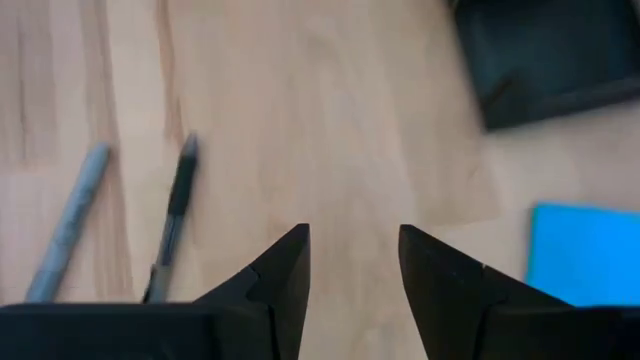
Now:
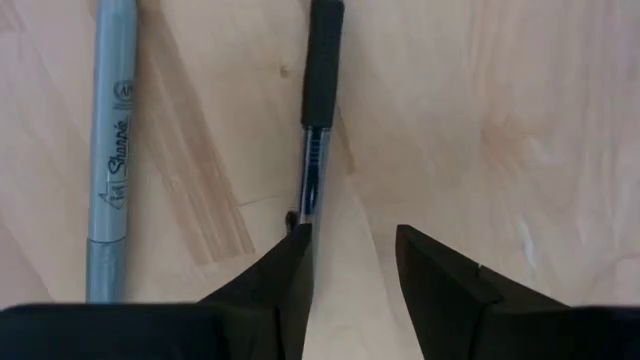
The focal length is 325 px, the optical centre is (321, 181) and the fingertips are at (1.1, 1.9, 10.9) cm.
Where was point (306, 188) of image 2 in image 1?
[166, 247]
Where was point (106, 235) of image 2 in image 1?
[51, 266]
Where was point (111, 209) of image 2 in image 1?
[60, 250]
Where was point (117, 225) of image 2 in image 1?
[61, 262]
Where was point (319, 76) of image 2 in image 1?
[180, 190]
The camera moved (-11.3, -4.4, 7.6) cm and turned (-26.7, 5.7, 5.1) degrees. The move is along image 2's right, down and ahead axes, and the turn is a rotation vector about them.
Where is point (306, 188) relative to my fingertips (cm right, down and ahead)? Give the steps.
In image 1: (166, 247)
Lens distortion: small
Corrected for the turn = (166, 247) rotated by (26.7, -5.7, -5.1) degrees = (123, 108)
Disparity in x = 123 − 306 = -183 px
Pixels from centre = 123 − 321 = -198 px
Depth = (focal length × move right − pixels from centre × move ahead) ÷ disparity = (325 × (-11.3) − (-198) × 7.6) ÷ (-183) = (-3672.5 − (-1504.8)) ÷ (-183) = -2167.7 ÷ (-183) = 11.8 cm
Right of the camera = (x − centre x) × depth ÷ focal length = (306 − 321) × 11.8 ÷ 325 = -0.5 cm
Down from the camera = (y − centre y) × depth ÷ focal length = (188 − 181) × 11.8 ÷ 325 = 0.3 cm
Offset = (right, down, depth) − fingertips = (-0.5, 0.3, 11.8) − (1.1, 1.9, 10.9) = (-1.6, -1.6, 0.9) cm
Between the fingers? maybe
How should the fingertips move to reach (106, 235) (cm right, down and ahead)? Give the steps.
In image 1: (51, 266)
Lens distortion: small
Corrected for the turn = (51, 266) rotated by (26.7, -5.7, -5.1) degrees = (3, 139)
Disparity in x = 3 − 106 = -103 px
Pixels from centre = 3 − 321 = -318 px
Depth = (focal length × move right − pixels from centre × move ahead) ÷ disparity = (325 × (-11.3) − (-318) × 7.6) ÷ (-103) = (-3672.5 − (-2416.8)) ÷ (-103) = -1255.7 ÷ (-103) = 12.2 cm
Right of the camera = (x − centre x) × depth ÷ focal length = (106 − 321) × 12.2 ÷ 325 = -8.1 cm
Down from the camera = (y − centre y) × depth ÷ focal length = (235 − 181) × 12.2 ÷ 325 = 2.0 cm
Offset = (right, down, depth) − fingertips = (-8.1, 2.0, 12.2) − (1.1, 1.9, 10.9) = (-9.2, 0.1, 1.3) cm
Between the fingers? no
